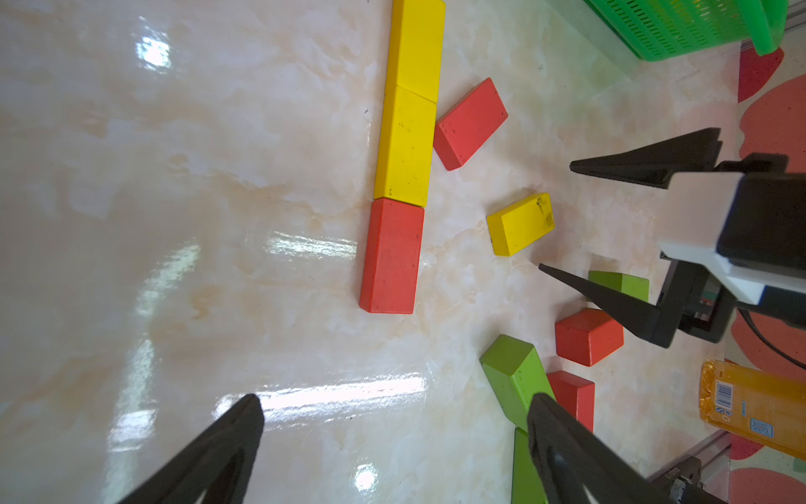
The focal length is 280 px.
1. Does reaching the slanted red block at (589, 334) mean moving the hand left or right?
From what I can see, right.
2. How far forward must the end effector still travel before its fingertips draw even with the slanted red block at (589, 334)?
11.5 centimeters.
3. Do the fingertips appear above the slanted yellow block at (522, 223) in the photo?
No.
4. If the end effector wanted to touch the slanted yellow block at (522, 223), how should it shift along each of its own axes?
9.3 centimeters to the right, 0.8 centimeters up and 13.4 centimeters forward to get there.
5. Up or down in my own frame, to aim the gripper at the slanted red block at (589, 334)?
To aim directly at the slanted red block at (589, 334), the end effector must shift, in its own frame, down.
